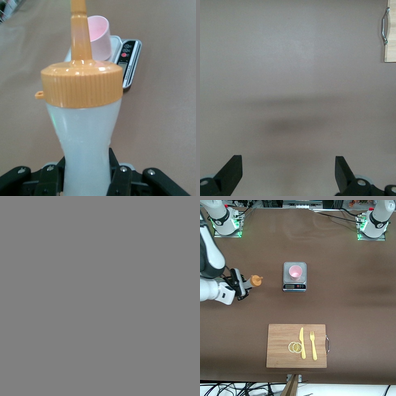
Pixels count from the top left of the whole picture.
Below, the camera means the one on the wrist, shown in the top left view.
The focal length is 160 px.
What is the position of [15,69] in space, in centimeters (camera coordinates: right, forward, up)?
(-29.3, 56.3, 10.0)

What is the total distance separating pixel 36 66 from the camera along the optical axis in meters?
0.531

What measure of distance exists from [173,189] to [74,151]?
0.064 meters

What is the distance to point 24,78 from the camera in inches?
20.75

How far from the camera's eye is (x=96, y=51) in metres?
0.355

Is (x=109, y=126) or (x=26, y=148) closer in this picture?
(x=109, y=126)

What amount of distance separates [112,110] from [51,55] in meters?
0.488

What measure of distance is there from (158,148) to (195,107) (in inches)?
4.55

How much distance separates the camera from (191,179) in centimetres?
27.0

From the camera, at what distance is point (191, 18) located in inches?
16.08

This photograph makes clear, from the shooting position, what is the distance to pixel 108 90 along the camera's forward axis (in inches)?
3.22

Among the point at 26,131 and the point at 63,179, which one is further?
the point at 26,131

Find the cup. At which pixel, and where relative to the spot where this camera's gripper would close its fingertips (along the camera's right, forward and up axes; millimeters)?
(98, 36), offset (6, 178, 194)

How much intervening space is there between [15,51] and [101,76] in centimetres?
64.1

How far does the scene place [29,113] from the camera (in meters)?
0.458

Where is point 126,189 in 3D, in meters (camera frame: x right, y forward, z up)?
(0.016, 0.086, -0.050)

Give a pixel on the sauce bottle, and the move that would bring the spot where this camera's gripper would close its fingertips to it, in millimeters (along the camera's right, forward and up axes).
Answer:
[85,139], offset (-1, -69, 36)

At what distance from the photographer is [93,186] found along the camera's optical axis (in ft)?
0.366

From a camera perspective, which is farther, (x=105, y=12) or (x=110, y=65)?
(x=105, y=12)
